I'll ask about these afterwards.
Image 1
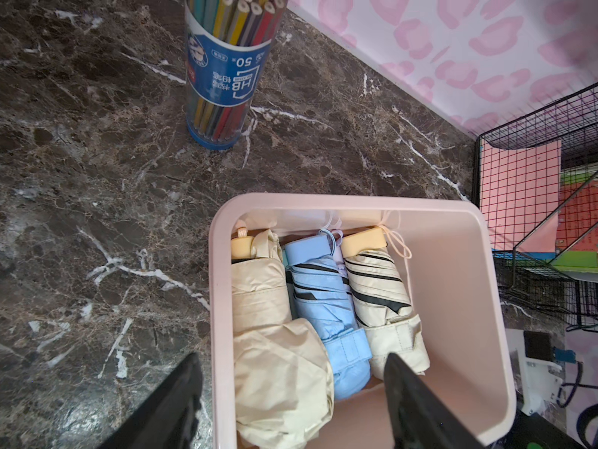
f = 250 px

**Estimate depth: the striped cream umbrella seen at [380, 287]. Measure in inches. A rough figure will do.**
11 inches

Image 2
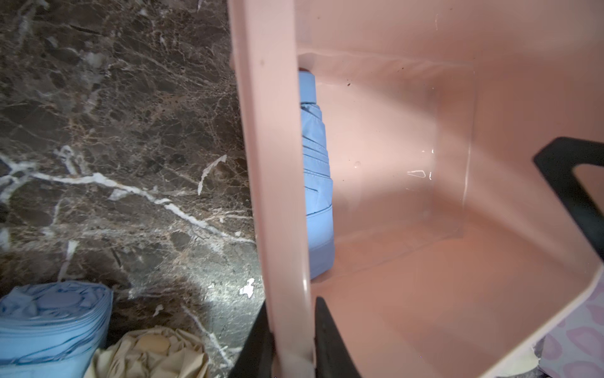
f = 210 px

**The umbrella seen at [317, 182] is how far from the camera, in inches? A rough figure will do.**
6 inches

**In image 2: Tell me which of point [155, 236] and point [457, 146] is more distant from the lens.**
point [457, 146]

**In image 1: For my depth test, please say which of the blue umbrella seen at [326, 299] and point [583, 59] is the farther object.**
point [583, 59]

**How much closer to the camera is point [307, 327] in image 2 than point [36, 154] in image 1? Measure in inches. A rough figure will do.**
7 inches

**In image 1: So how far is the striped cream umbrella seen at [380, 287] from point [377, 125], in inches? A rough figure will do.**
11 inches

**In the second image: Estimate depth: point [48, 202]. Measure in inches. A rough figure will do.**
6 inches

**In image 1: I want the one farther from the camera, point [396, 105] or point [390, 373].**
point [396, 105]

